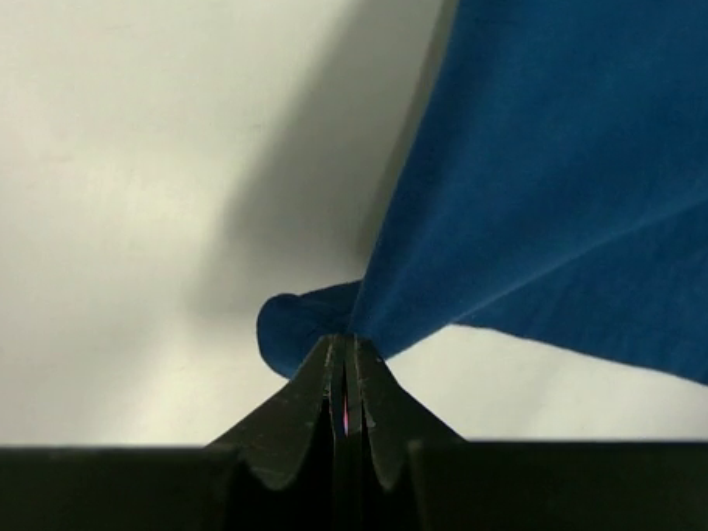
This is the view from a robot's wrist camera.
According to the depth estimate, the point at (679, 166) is 0.252 metres from the camera.
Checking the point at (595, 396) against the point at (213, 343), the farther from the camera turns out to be the point at (595, 396).
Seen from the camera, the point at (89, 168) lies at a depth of 0.180 metres.
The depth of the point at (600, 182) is 0.242 metres.
